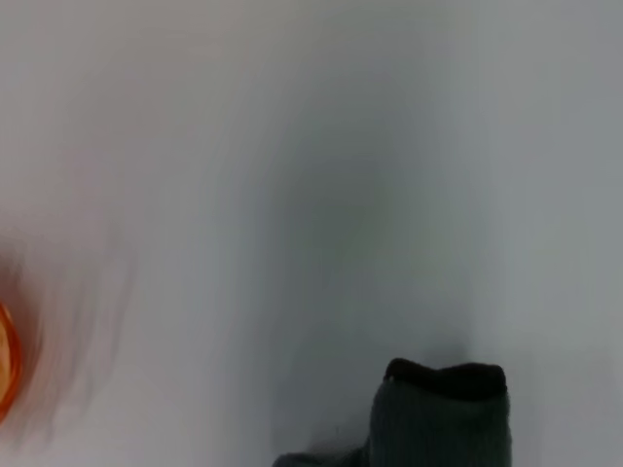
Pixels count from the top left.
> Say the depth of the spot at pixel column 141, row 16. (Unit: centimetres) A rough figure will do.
30
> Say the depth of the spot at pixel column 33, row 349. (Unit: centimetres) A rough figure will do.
29
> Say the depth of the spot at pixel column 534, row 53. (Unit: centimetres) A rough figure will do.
29
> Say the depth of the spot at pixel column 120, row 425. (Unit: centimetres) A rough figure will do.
29
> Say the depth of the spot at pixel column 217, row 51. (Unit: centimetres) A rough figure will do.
30
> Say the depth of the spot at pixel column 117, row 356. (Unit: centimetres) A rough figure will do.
29
